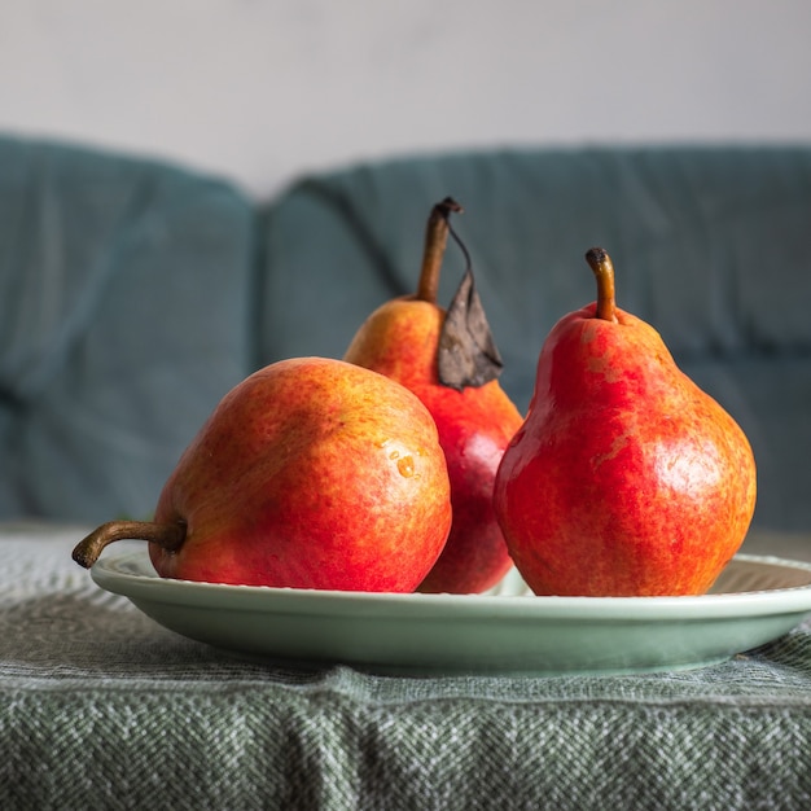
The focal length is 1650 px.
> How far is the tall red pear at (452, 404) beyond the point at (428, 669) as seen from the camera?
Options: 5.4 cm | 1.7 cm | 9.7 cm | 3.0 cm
9.7 cm
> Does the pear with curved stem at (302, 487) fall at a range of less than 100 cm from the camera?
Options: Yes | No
Yes
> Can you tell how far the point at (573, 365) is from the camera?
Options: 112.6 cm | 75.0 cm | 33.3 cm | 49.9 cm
49.9 cm
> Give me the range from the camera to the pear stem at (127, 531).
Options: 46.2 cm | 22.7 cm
46.2 cm
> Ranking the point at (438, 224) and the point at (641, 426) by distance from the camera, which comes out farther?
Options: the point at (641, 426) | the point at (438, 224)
the point at (438, 224)
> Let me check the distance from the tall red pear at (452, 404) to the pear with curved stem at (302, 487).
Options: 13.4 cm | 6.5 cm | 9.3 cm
9.3 cm
